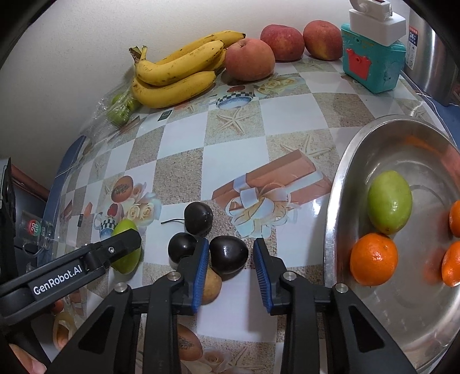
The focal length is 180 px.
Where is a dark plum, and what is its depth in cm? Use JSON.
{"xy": [228, 255], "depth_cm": 11.7}
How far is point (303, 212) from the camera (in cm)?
12.9
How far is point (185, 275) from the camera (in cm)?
8.2
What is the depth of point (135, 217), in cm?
18.7
